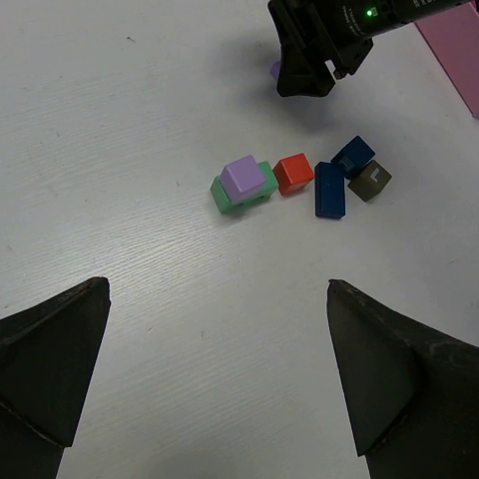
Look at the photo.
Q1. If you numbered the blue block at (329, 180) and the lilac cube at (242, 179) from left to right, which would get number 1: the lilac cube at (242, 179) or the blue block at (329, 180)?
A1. the lilac cube

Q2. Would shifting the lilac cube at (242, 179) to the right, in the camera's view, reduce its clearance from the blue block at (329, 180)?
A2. yes

